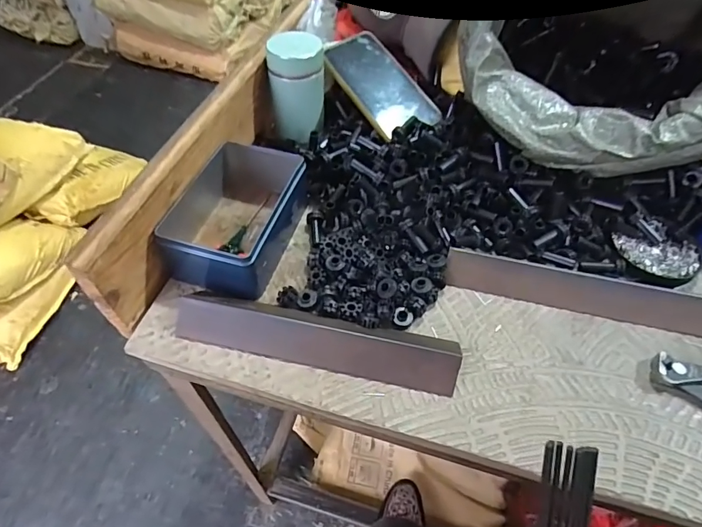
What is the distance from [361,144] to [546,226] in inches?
8.41

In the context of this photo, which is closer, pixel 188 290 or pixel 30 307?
pixel 188 290

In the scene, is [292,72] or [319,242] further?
[292,72]

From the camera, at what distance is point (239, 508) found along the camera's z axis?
101.2 centimetres

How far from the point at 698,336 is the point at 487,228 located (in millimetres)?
208

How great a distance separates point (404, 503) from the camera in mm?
858

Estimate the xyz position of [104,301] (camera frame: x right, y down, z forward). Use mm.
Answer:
(-198, 30, 346)

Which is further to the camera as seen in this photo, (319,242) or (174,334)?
(319,242)

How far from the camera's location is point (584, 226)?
44.4 centimetres

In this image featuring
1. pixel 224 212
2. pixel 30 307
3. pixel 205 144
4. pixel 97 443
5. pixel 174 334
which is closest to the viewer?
pixel 174 334

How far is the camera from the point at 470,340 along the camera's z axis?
1.286ft

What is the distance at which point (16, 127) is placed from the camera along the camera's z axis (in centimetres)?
134.4

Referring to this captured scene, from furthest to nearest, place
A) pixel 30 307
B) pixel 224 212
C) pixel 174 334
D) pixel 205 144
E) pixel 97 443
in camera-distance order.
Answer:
1. pixel 30 307
2. pixel 97 443
3. pixel 224 212
4. pixel 205 144
5. pixel 174 334

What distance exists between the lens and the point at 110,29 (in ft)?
7.64

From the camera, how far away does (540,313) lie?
0.41 metres

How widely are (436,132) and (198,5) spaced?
2100mm

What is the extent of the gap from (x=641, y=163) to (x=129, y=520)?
1.20 metres

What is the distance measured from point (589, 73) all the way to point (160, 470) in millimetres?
1214

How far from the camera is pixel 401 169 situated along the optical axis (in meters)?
0.47

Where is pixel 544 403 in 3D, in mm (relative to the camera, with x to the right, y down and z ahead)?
(155, 112, 358)

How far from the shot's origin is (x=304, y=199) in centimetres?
48.9

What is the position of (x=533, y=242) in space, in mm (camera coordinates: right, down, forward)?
(178, -21, 438)

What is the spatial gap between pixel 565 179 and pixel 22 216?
151.2 centimetres
